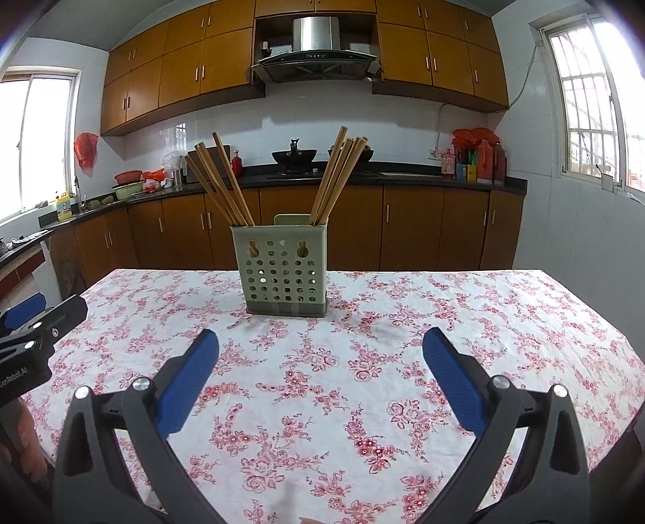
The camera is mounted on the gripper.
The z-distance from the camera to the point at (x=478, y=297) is 0.41 meters.
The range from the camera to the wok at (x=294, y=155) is 1.51 meters.
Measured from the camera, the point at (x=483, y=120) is 1.67 meters away.
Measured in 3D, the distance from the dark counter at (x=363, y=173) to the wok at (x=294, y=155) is 0.46 meters.
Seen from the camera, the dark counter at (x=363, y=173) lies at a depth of 1.54 meters.
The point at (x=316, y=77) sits 1.58 meters from the camera.
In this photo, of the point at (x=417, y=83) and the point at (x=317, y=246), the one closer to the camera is the point at (x=317, y=246).
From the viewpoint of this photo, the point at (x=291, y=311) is 0.38 meters away.
